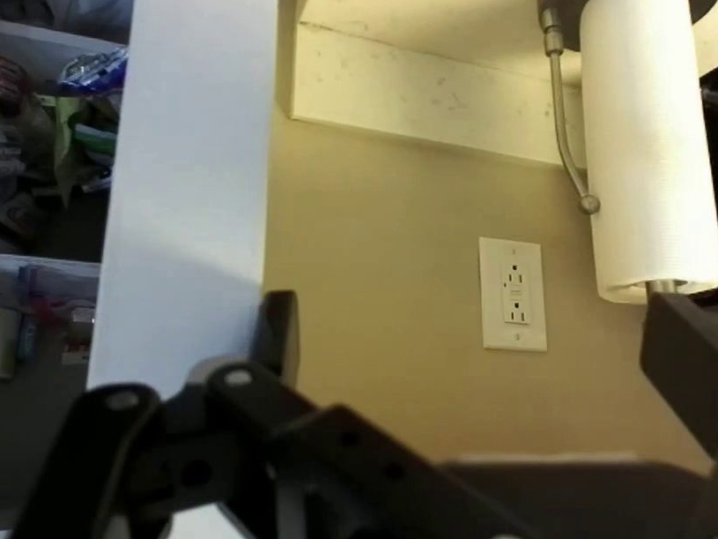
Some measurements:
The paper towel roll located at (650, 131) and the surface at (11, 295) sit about 94.2 centimeters from each other.
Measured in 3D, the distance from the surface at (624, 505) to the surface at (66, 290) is 100.0 centimeters.
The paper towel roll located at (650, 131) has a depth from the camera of 57.1 centimeters.
